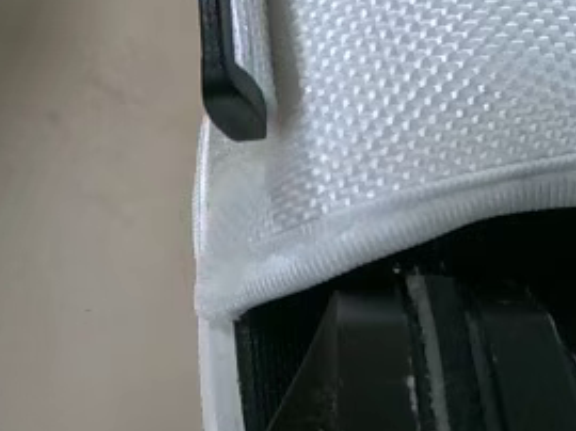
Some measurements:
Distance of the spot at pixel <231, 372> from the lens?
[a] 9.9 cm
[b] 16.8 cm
a
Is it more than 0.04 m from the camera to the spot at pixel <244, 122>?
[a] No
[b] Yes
b
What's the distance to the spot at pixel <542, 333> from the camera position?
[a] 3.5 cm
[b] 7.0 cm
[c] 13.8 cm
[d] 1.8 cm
b
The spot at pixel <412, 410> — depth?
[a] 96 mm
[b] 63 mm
b
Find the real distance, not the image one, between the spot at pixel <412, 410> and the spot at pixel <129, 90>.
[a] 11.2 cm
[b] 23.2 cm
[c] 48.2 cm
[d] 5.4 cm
a
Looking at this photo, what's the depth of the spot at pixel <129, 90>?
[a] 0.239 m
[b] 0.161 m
b
